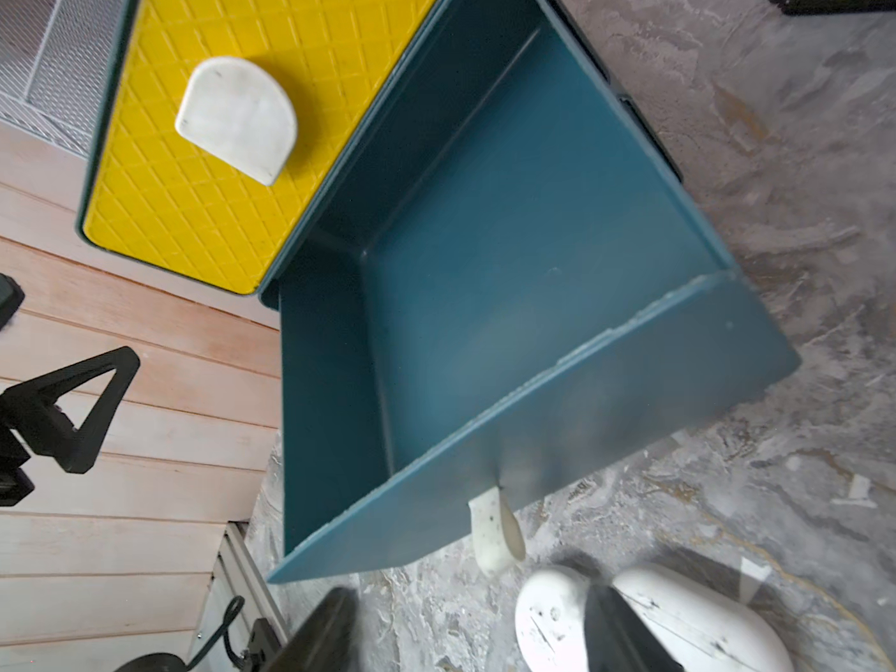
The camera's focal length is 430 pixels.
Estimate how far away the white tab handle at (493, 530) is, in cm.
13.2
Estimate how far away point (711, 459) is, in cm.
19.0
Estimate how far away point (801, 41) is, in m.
0.206
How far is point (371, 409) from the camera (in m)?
0.241
